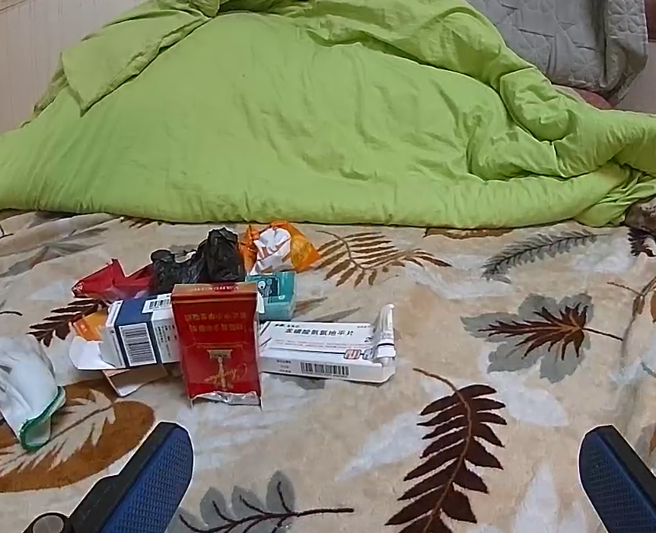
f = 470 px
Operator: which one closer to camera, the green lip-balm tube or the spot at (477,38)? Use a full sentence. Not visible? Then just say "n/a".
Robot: n/a
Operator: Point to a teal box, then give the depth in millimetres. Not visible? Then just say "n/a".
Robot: (274,294), 423 mm
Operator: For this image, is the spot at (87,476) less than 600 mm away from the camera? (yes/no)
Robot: Yes
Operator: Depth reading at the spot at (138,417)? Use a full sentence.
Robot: The spot at (138,417) sits 298 mm from the camera.
